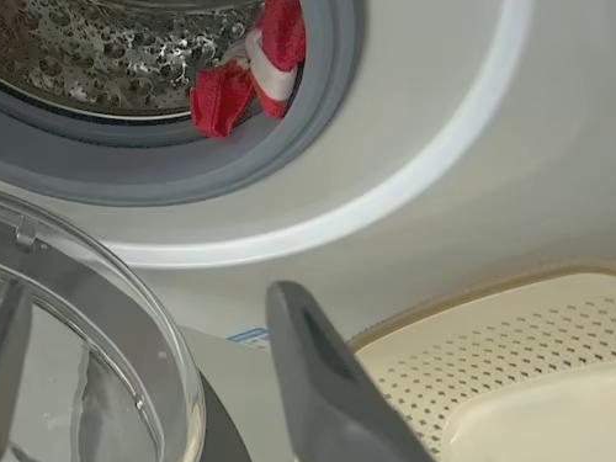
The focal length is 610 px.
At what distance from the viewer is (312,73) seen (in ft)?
1.11

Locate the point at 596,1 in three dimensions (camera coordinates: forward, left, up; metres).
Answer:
(0.293, -0.116, 0.095)

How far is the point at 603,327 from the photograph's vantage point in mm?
463

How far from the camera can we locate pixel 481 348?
1.668ft

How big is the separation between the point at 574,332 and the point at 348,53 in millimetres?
267

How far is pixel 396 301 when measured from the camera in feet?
1.82

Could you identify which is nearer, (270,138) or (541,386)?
(270,138)

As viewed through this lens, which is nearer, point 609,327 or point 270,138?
point 270,138

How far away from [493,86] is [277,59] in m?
0.12

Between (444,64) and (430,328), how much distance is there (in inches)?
8.55

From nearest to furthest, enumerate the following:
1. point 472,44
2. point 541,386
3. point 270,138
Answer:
point 472,44, point 270,138, point 541,386

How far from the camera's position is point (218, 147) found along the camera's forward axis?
0.44m

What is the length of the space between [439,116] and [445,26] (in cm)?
6.5

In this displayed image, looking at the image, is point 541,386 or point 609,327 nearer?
point 609,327

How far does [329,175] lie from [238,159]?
6.1 cm

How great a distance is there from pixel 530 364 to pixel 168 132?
1.072ft

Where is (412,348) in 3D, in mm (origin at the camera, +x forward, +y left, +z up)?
(514, -77, -91)

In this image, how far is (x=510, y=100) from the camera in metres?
0.34

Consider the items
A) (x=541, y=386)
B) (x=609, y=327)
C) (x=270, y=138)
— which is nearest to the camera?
(x=270, y=138)

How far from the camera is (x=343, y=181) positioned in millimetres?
432

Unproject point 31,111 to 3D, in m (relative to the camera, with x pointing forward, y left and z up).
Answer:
(0.442, 0.212, 0.096)

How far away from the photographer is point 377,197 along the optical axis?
436 mm

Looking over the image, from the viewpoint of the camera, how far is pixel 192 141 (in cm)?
45.7
